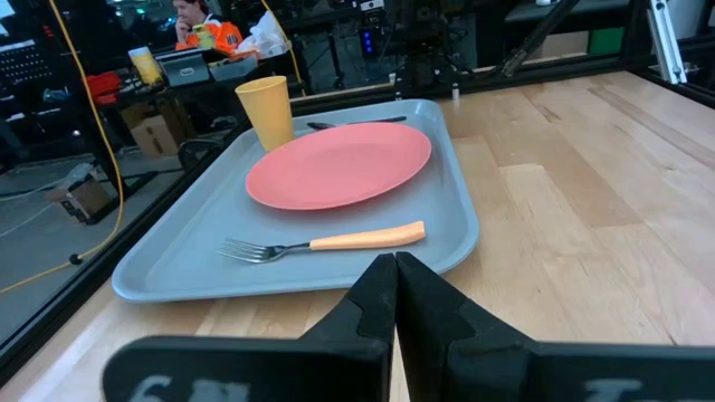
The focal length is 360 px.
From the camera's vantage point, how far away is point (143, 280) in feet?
1.167

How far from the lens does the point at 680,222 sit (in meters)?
0.294

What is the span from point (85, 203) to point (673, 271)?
3.085 metres

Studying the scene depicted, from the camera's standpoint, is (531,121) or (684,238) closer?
(684,238)

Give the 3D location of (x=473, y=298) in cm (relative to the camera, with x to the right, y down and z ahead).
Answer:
(8.3, 7.0, 26.8)

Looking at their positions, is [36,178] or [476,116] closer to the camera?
[476,116]

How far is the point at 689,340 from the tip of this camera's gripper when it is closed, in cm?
21.9

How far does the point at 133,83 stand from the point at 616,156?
8.053 feet

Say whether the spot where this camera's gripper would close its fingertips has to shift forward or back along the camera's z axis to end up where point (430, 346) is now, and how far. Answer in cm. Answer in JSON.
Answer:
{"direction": "back", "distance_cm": 4.1}

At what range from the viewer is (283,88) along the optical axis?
554 millimetres

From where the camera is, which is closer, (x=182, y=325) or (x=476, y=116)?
(x=182, y=325)

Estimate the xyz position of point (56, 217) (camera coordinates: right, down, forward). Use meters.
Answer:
(-2.300, 0.094, 2.700)

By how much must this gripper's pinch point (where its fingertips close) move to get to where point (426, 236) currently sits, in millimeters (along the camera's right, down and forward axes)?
(51, 10, 227)

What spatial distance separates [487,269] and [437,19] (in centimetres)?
47.9

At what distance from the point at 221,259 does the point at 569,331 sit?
31.0 cm

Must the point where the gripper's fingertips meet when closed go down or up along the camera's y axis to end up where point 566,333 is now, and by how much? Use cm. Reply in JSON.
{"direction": "down", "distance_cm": 6.2}

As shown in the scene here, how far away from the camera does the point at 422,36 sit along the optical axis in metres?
0.617

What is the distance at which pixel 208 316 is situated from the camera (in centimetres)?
30.6

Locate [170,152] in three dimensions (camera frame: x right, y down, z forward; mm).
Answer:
(-1686, -464, 3181)

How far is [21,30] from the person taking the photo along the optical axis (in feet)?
6.072

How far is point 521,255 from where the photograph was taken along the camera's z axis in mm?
298

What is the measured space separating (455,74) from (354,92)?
0.686ft

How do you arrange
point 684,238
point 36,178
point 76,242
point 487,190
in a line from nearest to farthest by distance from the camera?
point 684,238 → point 487,190 → point 76,242 → point 36,178

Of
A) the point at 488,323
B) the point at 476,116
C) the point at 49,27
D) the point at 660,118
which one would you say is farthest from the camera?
the point at 49,27

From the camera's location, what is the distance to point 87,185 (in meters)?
2.542

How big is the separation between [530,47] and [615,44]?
0.198 meters

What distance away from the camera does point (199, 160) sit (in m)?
0.584
